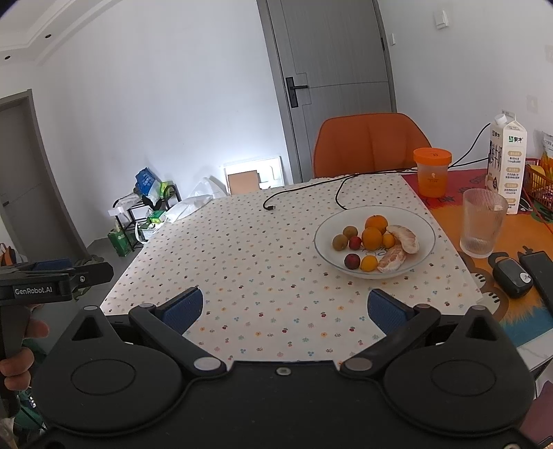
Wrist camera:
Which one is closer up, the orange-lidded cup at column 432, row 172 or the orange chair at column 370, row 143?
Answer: The orange-lidded cup.
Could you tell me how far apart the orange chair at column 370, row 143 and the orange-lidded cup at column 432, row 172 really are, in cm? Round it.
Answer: About 44 cm.
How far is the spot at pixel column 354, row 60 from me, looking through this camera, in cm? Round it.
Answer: About 154 cm.
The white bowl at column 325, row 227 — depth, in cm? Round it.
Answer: About 46 cm.
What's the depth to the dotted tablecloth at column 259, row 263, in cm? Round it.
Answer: About 47 cm.
